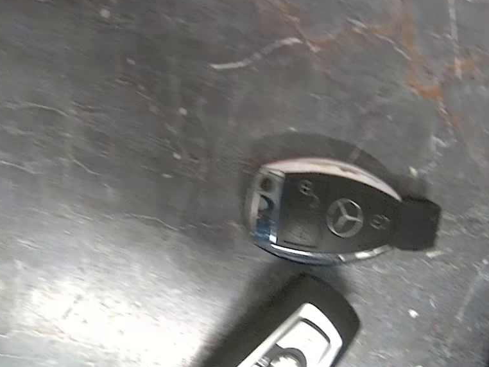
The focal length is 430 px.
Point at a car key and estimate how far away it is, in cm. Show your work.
Pixel: (329, 213)
Endpoints: (247, 201), (437, 228)
Span in the image = √((437 - 247)² + (228 - 201)²) = 192 px
True span ≈ 7.5 cm
Depth = focal length × true span / span in the image = 430 × 7.5 / 192 = 16.8 cm
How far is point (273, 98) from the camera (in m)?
0.156
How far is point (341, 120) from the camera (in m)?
0.163
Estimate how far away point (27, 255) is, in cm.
15.3
